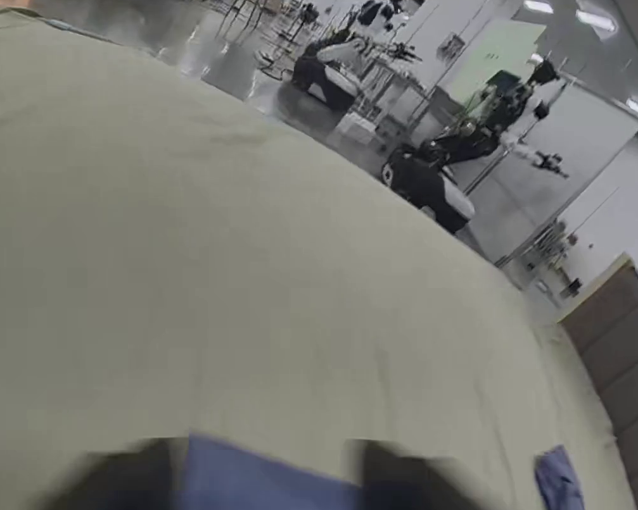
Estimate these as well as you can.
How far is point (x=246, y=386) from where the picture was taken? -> Its depth is about 22.3 centimetres.
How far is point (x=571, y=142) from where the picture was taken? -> Its depth is about 248.7 centimetres.
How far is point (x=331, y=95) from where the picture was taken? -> Its depth is about 348.1 centimetres.
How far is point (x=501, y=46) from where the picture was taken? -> Its depth is about 320.6 centimetres.
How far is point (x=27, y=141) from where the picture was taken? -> Its depth is about 24.7 centimetres.
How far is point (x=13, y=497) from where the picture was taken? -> Its depth is about 9.2 centimetres.
